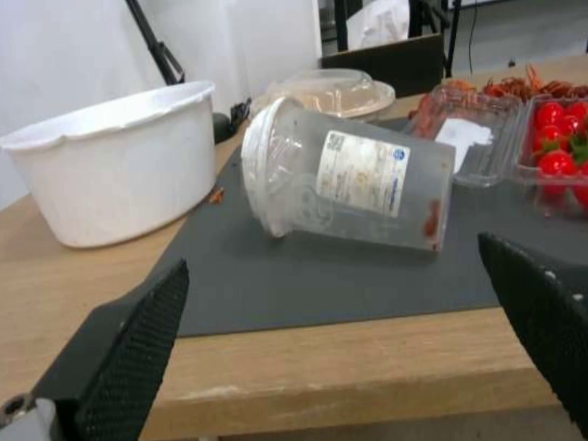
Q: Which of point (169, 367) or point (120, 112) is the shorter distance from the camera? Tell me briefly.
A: Point (169, 367) and point (120, 112) differ in depth, and the closer of them is point (169, 367).
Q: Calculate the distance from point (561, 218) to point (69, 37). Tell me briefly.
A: From point (561, 218) to point (69, 37) it is 35.8 inches.
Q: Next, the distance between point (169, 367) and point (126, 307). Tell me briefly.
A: In the real scene, point (169, 367) and point (126, 307) are separated by 5.5 inches, point to point.
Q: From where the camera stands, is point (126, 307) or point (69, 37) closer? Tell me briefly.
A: For point (126, 307) versus point (69, 37), closer to the camera is point (126, 307).
